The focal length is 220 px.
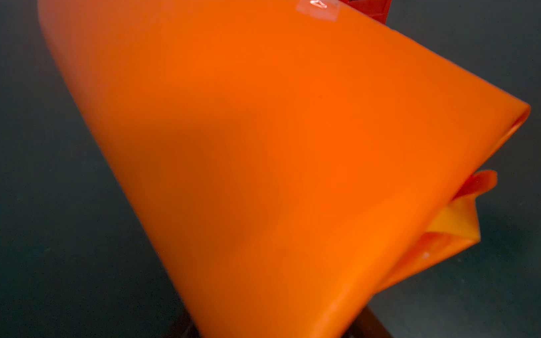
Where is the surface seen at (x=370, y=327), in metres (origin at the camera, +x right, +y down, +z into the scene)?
(0.033, 0.049, 0.071)

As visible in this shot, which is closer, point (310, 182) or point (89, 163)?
point (310, 182)

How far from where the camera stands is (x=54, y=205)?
14.2 cm

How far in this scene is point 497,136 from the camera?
0.252 ft

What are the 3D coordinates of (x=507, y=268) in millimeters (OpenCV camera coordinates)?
(137, 54, 124)

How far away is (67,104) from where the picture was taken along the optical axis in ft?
0.61

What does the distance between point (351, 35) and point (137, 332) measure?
0.529 ft

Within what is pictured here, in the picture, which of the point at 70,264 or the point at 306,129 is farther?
the point at 70,264

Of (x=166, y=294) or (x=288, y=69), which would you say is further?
(x=166, y=294)

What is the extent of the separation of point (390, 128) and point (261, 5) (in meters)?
0.07

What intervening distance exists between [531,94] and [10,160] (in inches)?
16.88

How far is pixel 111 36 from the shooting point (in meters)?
0.09

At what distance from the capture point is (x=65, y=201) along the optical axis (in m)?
0.14

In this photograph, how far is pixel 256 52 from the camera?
8.3cm

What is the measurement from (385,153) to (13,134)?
0.25 meters

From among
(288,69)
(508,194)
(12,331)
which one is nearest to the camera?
(288,69)

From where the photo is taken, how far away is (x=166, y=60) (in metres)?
0.08

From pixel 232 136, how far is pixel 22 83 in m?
0.25

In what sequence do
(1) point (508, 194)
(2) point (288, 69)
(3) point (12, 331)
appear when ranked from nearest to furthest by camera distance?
(2) point (288, 69) → (3) point (12, 331) → (1) point (508, 194)

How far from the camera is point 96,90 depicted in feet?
0.27

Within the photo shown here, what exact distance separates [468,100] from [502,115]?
0.042ft

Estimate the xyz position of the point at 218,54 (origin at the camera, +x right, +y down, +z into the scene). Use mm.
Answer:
(-19, -39, 82)

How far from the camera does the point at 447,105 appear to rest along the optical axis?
0.08 metres
